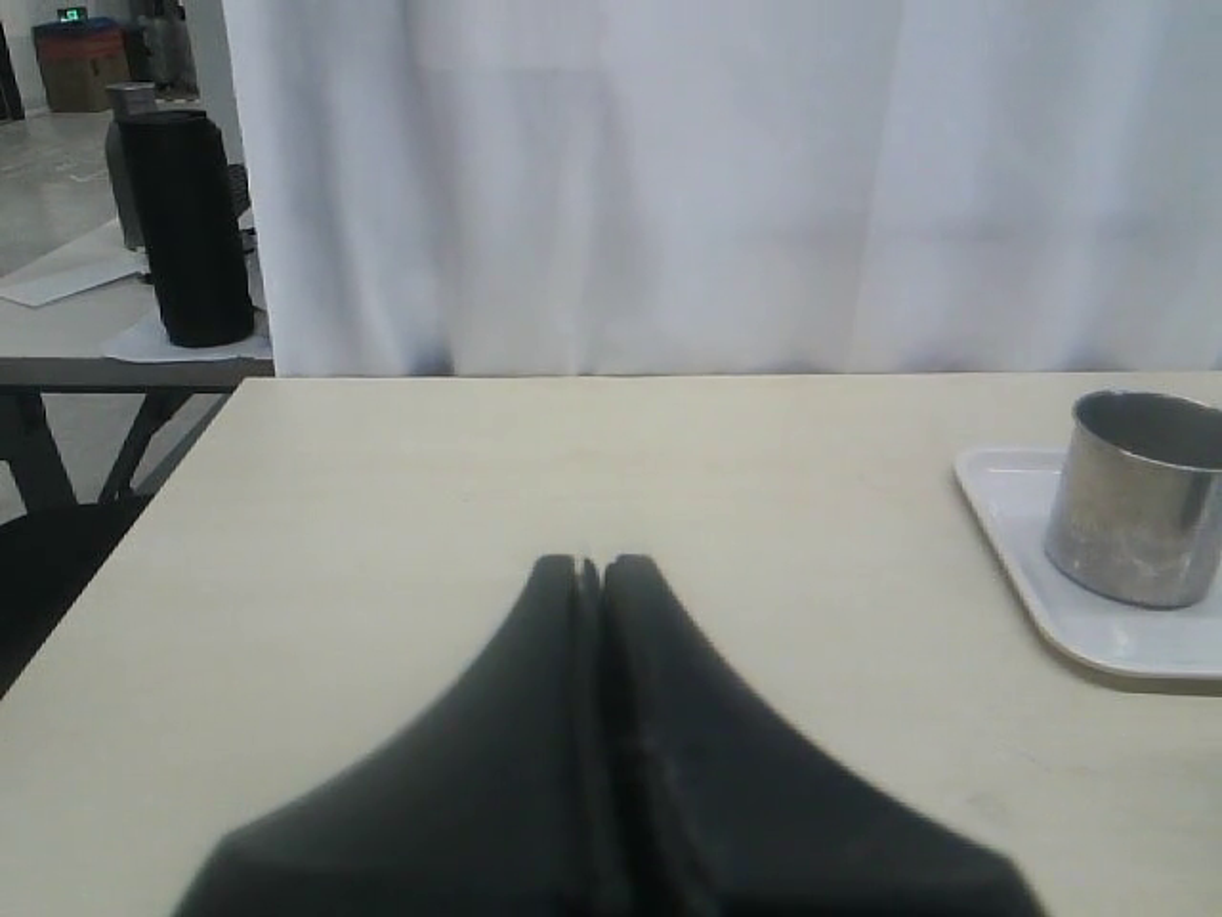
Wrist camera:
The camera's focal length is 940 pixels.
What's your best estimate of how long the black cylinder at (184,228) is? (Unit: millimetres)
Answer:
184 mm
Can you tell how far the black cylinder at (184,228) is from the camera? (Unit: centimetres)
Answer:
73.5 cm
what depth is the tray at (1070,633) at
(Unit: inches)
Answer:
17.3 in
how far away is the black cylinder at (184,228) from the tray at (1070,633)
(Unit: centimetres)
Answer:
66.5 cm
